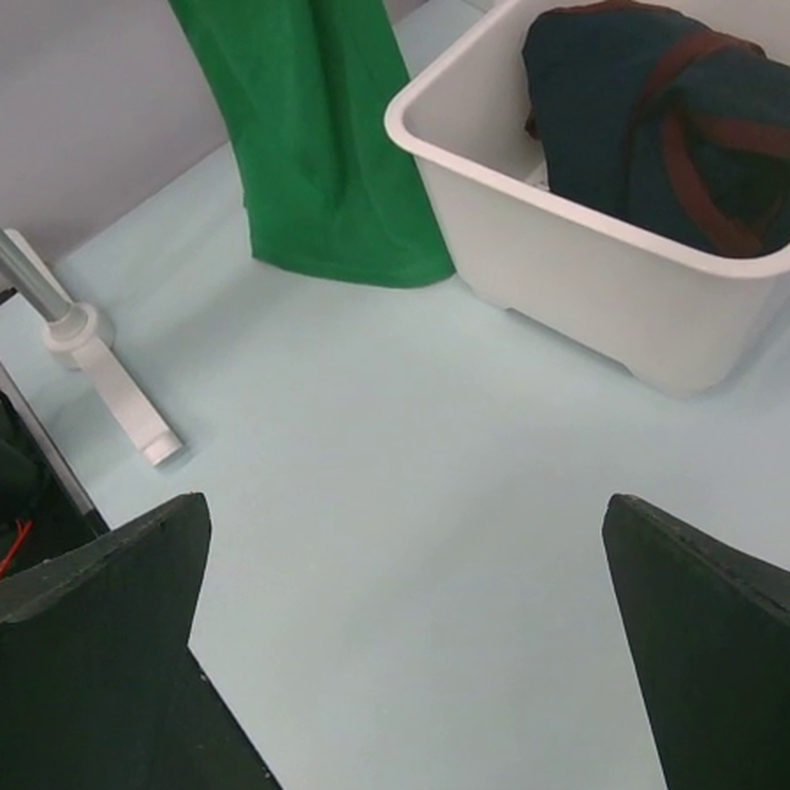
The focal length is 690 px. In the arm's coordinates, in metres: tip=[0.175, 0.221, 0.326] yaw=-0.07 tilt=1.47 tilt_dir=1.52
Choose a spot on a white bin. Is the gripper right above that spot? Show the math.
White bin: pixel (662, 307)
Going straight down, the gripper lands at: (520, 736)
Gap right in the picture ≈ 0.111 m
Gap up in the picture ≈ 0.210 m
Picture right, in the arm's axes = (cos(yaw), sin(yaw)) = (cos(-0.07), sin(-0.07)) = (0.998, -0.070)
Picture up, in the arm's axes = (-sin(yaw), cos(yaw)) = (0.070, 0.998)
Move = gap right × picture right + gap up × picture up = 0.111 × (0.998, -0.070) + 0.210 × (0.070, 0.998) = (0.125, 0.202) m
Target = tip + move = (0.175, 0.221) + (0.125, 0.202) = (0.300, 0.423) m
Distance to move = √(0.125² + 0.202²) = 0.238 m
Lined up (within 0.02 m)? 0.238 ≥ 0.02, so no
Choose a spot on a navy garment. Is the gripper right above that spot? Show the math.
Navy garment: pixel (667, 122)
Going straight down, the gripper lands at: (520, 736)
Gap right in the picture ≈ 0.145 m
Gap up in the picture ≈ 0.366 m
Picture right, in the arm's axes = (cos(yaw), sin(yaw)) = (cos(-0.07), sin(-0.07)) = (0.998, -0.070)
Picture up, in the arm's axes = (-sin(yaw), cos(yaw)) = (0.070, 0.998)
Move = gap right × picture right + gap up × picture up = 0.145 × (0.998, -0.070) + 0.366 × (0.070, 0.998) = (0.170, 0.355) m
Target = tip + move = (0.175, 0.221) + (0.170, 0.355) = (0.345, 0.576) m
Distance to move = √(0.170² + 0.355²) = 0.394 m
Lined up (within 0.02 m)? 0.394 ≥ 0.02, so no
